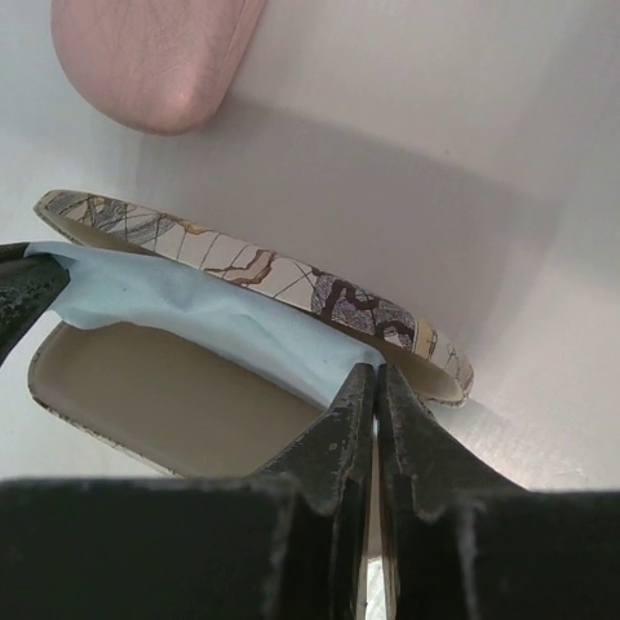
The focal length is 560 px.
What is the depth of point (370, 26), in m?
0.181
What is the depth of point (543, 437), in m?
0.193
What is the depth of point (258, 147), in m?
0.205
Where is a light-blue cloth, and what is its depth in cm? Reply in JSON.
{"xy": [138, 289], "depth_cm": 17.1}
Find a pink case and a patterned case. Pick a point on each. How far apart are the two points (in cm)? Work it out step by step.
Pink case: at (150, 52), depth ≈ 17.5 cm
Patterned case: at (82, 213), depth ≈ 17.5 cm
Offset in the image plane ≈ 5.6 cm
Depth offset = 17.5 − 17.5 = 0.0 cm
Distance = √(offset in the image plane² + depth offset²) = √(5.6² + 0.0²) = 5.6 cm
